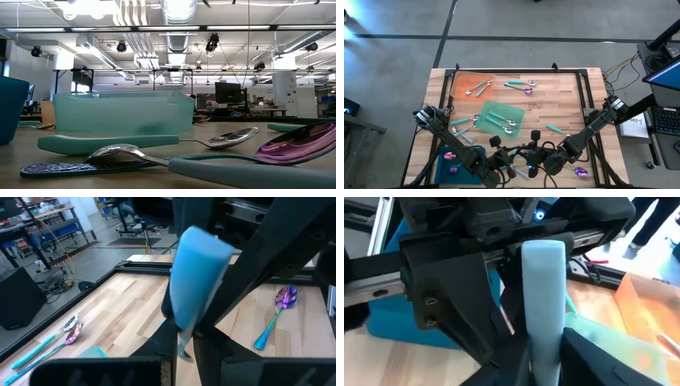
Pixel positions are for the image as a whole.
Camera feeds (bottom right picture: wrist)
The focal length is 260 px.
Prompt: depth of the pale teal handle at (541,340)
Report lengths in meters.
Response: 0.096 m

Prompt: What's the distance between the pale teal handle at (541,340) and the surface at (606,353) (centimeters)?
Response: 2.5 cm

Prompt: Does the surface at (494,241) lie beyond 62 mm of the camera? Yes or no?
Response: Yes

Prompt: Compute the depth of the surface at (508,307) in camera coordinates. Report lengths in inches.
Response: 5.9 in

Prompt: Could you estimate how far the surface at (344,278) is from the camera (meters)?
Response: 0.109 m

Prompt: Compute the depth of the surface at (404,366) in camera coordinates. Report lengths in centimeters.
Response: 34.3 cm

